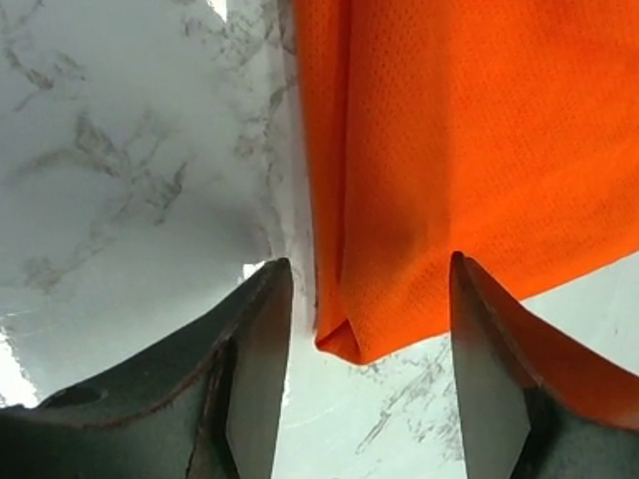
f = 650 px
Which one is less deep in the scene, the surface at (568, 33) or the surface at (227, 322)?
Should be the surface at (227, 322).
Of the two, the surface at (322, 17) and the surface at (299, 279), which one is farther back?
The surface at (299, 279) is more distant.
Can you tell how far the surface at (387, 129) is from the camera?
Somewhere near 0.135 m.
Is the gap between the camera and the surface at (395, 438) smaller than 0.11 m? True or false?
false
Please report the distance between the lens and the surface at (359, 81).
That's 0.129 m.
